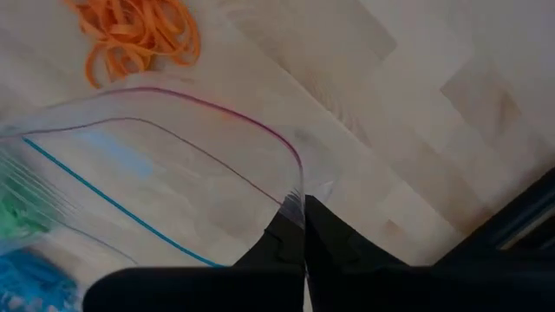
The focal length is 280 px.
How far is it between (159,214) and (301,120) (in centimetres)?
18.1

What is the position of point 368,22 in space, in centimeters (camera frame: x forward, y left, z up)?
(24.8, -8.0, 12.1)

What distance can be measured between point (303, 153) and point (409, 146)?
111mm

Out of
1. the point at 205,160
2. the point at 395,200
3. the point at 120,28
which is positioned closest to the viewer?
the point at 120,28

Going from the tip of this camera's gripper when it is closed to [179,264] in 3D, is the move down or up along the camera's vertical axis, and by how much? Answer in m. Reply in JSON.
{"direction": "down", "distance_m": 0.104}

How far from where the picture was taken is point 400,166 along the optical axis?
298 mm

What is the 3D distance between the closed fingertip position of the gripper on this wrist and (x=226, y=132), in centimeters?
18.1

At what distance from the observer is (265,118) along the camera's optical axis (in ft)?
0.89

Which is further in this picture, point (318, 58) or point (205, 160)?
point (205, 160)

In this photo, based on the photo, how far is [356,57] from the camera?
257 mm

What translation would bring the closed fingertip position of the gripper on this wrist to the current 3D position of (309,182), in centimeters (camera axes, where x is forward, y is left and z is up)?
(18.8, -2.1, -0.6)

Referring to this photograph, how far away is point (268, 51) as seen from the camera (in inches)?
9.89

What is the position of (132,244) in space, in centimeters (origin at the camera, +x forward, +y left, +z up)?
(31.2, 16.5, -9.6)

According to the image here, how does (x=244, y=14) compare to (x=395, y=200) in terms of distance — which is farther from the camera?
(x=395, y=200)

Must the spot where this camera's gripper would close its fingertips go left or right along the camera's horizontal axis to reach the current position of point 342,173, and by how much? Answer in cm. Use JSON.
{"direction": "right", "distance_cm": 5.7}

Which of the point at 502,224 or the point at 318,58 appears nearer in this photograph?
the point at 318,58

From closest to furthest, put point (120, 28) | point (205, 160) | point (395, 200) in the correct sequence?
point (120, 28)
point (205, 160)
point (395, 200)

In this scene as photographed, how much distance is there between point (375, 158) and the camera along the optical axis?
0.960 feet

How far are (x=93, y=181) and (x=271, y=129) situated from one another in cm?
18.9

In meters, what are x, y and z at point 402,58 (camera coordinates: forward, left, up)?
(0.260, -0.115, 0.093)

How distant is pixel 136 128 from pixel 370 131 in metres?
0.23

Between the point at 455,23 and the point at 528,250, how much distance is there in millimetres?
262

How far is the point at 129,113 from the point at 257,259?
0.25m

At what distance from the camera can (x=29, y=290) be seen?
11.92 inches

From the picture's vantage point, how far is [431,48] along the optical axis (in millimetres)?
258

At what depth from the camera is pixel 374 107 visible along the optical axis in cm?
27.4

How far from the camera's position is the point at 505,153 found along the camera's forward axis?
0.30 meters
